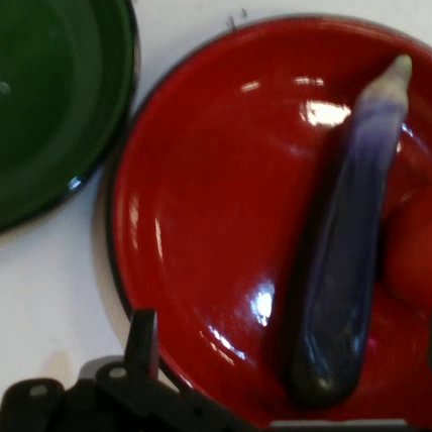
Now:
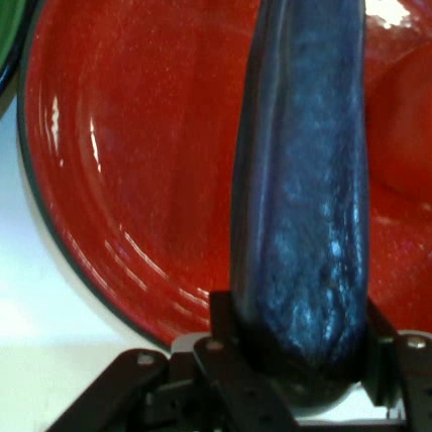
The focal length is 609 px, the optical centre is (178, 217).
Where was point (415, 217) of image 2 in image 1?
[409, 322]
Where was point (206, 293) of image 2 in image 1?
[234, 363]
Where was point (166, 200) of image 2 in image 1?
[209, 280]
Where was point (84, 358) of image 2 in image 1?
hidden
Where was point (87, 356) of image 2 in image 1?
hidden
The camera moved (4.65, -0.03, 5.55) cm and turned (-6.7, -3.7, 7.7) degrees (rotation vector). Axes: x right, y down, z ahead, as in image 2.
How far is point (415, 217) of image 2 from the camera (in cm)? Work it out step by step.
Same point in image 1: (409, 322)
Lens distortion: small
With the camera's turn undone = (409, 322) rotated by (6.7, 3.7, -7.7) degrees = (460, 217)
Shift in x = 460 - 415 = 45 px
Pixels from centre = 460 - 178 = 282 px
Depth = (focal length * move right - pixels from centre * move ahead) / shift = (609 * 4.65 - 282 * 5.55) / 45 = (2831.85 - 1565.1) / 45 = 1266.75 / 45 = 28.1 cm
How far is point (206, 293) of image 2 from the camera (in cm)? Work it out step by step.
Same point in image 1: (234, 363)
Lens distortion: small
With the camera's turn undone = (234, 363) rotated by (6.7, 3.7, -7.7) degrees = (287, 279)
Shift in x = 287 - 206 = 81 px
Pixels from centre = 287 - 178 = 109 px
Depth = (focal length * move right - pixels from centre * move ahead) / shift = (609 * 4.65 - 109 * 5.55) / 81 = (2831.85 - 604.95) / 81 = 2226.9 / 81 = 27.5 cm
